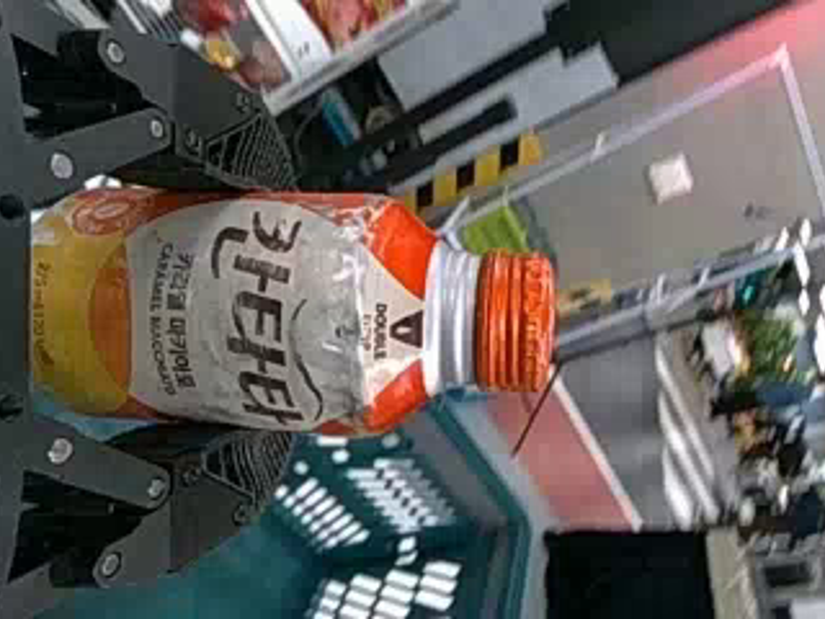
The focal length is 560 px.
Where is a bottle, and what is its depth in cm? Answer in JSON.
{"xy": [256, 310], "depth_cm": 13.5}
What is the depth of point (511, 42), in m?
1.882
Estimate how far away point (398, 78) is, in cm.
205.0
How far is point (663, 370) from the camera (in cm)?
574.6
